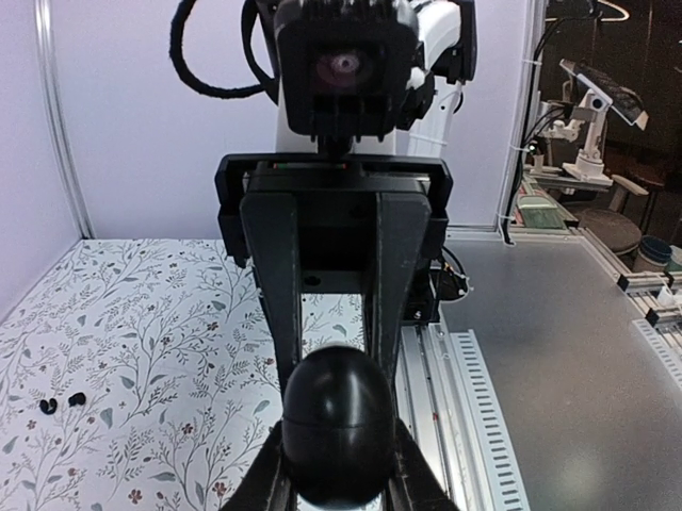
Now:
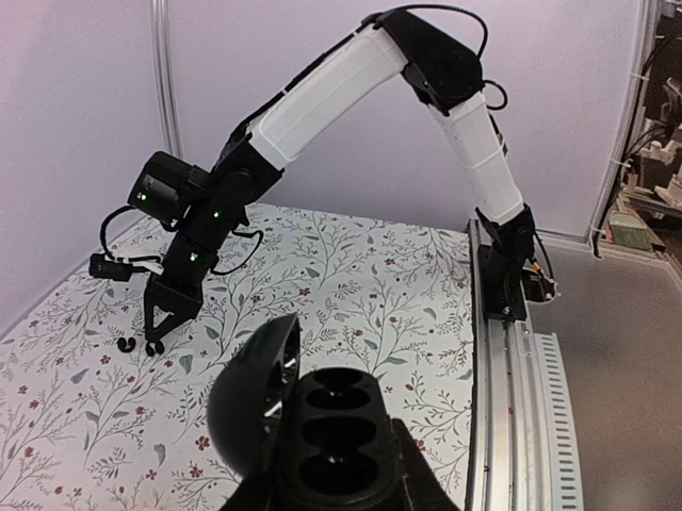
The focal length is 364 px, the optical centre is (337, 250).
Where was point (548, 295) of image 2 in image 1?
[460, 291]
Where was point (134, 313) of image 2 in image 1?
[52, 372]
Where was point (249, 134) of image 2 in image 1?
moved
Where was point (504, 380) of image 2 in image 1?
[424, 386]
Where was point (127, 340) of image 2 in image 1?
[48, 401]
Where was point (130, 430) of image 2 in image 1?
[66, 493]
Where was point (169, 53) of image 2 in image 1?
[59, 94]
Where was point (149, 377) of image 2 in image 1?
[75, 436]
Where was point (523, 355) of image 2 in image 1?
[441, 357]
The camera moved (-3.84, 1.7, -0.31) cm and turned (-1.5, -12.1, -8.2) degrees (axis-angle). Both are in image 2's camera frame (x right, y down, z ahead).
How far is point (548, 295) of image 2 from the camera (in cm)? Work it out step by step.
In image 1: (460, 291)
Lens distortion: too large to triangulate
Depth ≈ 54.1 cm
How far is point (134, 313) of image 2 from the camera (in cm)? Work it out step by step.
In image 1: (52, 372)
Lens distortion: too large to triangulate
Depth ≈ 49.4 cm
